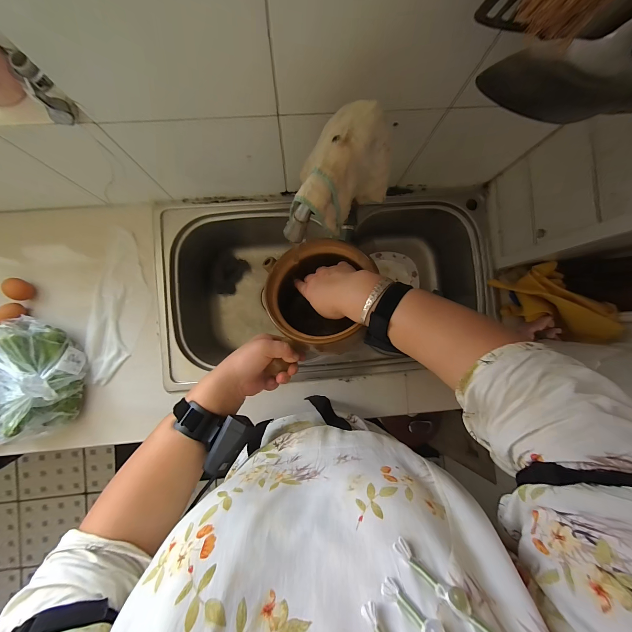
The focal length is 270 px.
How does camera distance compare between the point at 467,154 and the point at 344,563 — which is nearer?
the point at 344,563

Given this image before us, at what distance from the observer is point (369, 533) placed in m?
0.205

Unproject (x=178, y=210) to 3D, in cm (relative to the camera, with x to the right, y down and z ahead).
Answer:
(-30.3, -23.2, 59.5)

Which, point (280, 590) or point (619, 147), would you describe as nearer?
point (280, 590)

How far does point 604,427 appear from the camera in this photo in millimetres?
188

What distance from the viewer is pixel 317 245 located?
1.473 feet

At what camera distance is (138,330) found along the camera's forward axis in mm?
585

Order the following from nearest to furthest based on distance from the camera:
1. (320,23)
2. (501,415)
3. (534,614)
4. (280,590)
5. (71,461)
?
1. (534,614)
2. (280,590)
3. (501,415)
4. (320,23)
5. (71,461)

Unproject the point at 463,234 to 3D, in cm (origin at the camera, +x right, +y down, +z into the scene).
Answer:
(35.8, -19.8, 65.9)

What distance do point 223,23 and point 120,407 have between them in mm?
729

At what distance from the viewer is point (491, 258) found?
62.4cm

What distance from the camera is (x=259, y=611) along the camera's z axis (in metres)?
0.176

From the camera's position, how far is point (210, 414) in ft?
1.093

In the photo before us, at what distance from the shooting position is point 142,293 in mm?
587

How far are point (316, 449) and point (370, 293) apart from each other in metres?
0.196

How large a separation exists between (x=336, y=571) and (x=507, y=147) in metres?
0.746

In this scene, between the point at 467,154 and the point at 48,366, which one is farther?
the point at 467,154

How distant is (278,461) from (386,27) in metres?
0.531

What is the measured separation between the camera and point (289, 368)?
391 millimetres

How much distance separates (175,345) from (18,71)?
1.458 ft

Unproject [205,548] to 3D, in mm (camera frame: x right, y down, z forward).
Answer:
(-82, 172, 201)

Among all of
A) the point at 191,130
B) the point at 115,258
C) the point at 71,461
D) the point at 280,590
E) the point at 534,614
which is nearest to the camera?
the point at 534,614

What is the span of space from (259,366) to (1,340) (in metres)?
0.532
